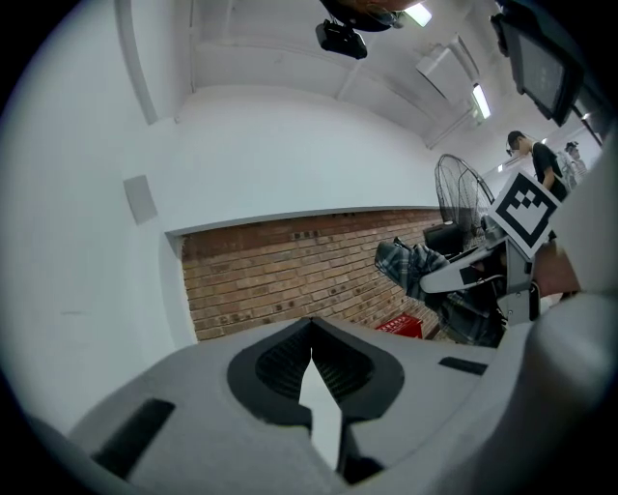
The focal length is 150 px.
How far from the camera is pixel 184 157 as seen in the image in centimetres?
68.6

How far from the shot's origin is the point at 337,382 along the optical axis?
72 millimetres

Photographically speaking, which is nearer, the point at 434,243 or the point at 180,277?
the point at 434,243

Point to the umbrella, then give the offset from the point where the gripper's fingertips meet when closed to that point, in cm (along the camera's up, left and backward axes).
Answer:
(417, 265), offset (2.9, -13.9, -6.0)

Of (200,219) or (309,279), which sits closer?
(200,219)

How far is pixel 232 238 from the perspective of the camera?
83.7 centimetres

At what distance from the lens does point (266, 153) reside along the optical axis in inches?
34.38

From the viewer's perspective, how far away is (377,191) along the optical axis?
3.682ft

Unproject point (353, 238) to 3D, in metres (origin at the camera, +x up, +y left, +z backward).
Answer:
(0.074, -0.353, -1.116)

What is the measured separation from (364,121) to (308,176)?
1437 millimetres

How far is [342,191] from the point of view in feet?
3.255

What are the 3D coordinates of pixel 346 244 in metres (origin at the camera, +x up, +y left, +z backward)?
(0.027, -0.281, -1.080)

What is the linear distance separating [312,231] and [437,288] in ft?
2.958

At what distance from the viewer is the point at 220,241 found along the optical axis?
31.89 inches

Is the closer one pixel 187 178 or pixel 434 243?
pixel 434 243

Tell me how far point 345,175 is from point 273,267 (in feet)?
2.818

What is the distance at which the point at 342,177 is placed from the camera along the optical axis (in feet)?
3.371

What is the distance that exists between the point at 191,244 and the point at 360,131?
6.314 feet
